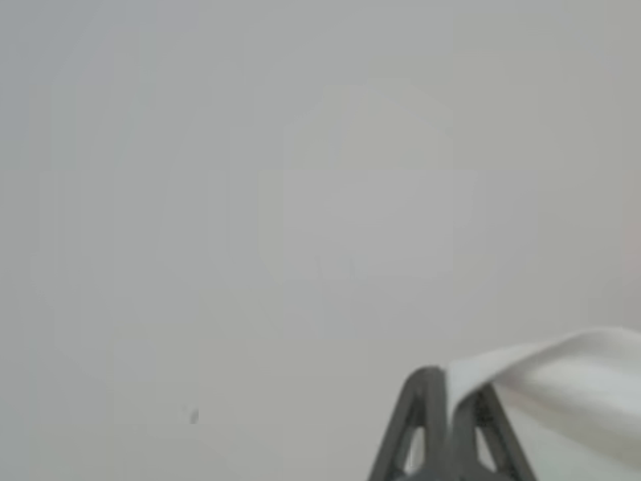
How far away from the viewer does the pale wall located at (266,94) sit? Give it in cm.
Roughly 35.2 centimeters.
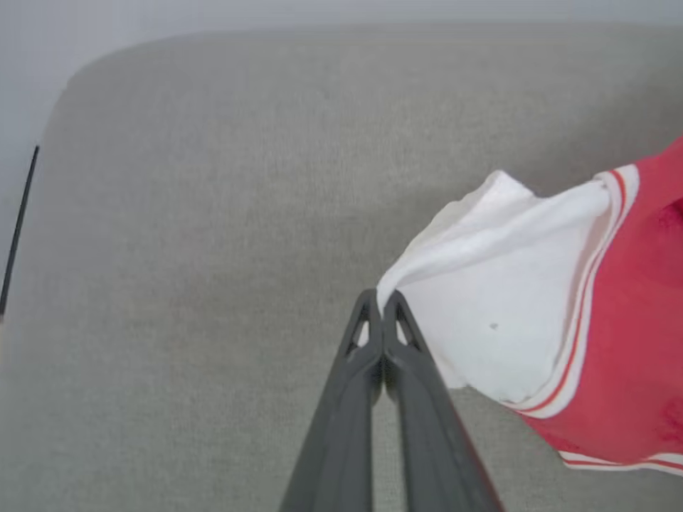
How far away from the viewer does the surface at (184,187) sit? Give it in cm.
Roughly 29.4 centimeters.
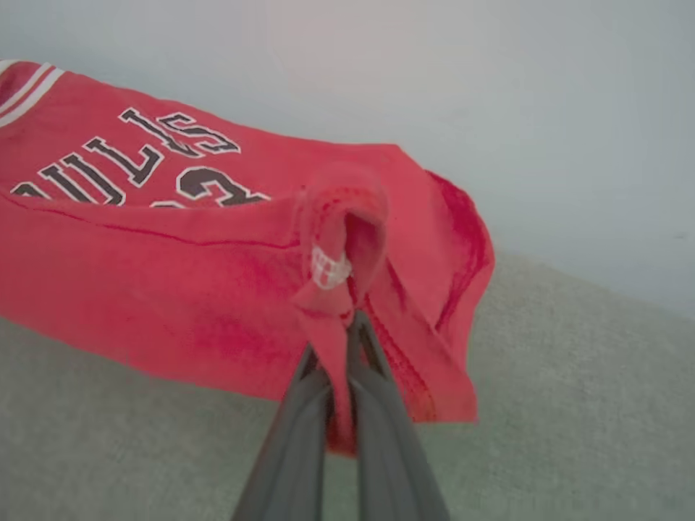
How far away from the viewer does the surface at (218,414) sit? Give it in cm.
Roughly 17.4 centimeters.
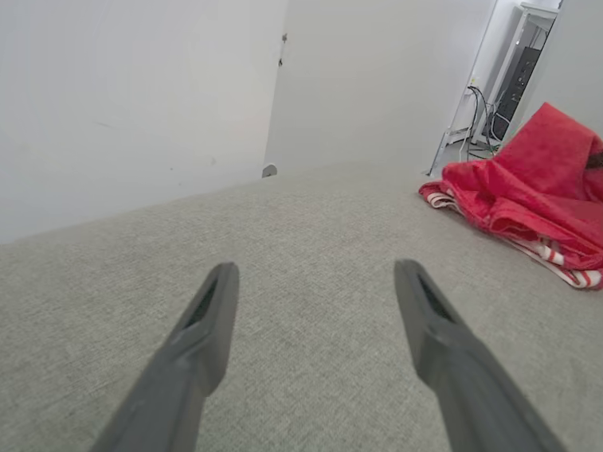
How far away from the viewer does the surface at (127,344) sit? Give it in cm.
Roughly 17.5 centimeters.
